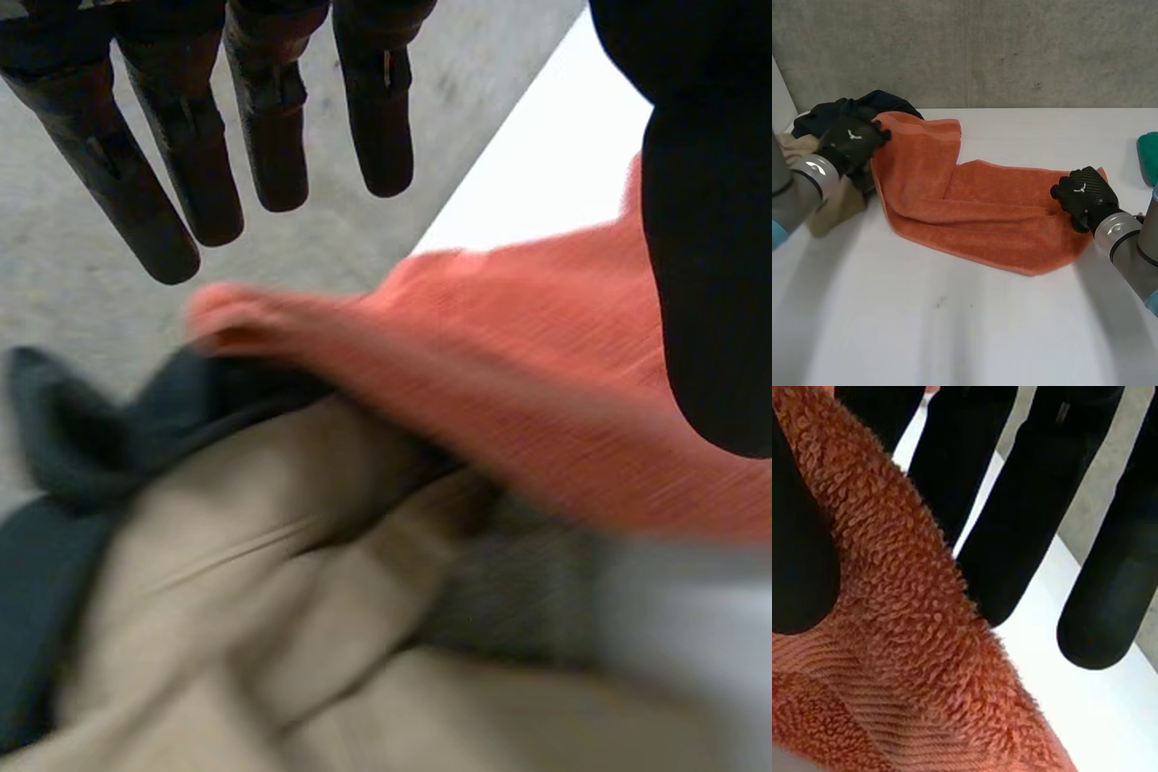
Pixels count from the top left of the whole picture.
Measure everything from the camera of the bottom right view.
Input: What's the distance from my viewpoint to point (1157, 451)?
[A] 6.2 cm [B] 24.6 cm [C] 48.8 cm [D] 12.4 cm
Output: D
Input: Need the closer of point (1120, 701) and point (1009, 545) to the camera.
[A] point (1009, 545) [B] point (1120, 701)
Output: A
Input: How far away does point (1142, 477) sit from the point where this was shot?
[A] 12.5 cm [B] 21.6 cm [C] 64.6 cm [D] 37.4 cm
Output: A
